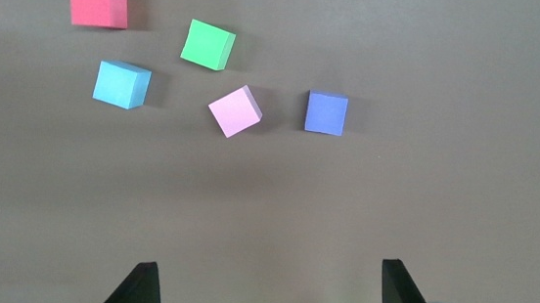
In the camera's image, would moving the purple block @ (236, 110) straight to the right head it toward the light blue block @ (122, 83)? No.
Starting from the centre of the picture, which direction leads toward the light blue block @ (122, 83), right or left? Left.
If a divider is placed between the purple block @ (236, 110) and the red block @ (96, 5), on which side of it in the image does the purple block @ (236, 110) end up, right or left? Right.
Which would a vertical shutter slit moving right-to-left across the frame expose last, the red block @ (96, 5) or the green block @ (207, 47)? The red block.
